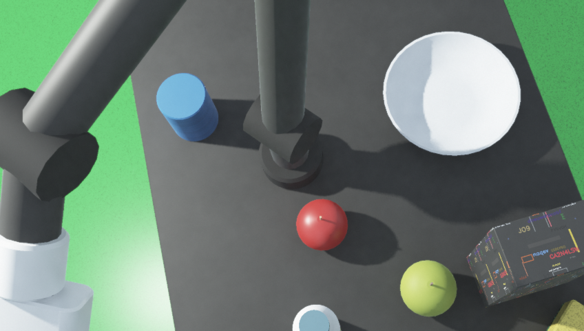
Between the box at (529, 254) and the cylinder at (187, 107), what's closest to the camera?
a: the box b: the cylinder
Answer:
a
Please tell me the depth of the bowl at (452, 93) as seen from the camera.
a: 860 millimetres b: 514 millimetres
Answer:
a
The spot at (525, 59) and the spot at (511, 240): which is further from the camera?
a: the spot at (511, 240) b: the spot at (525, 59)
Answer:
b
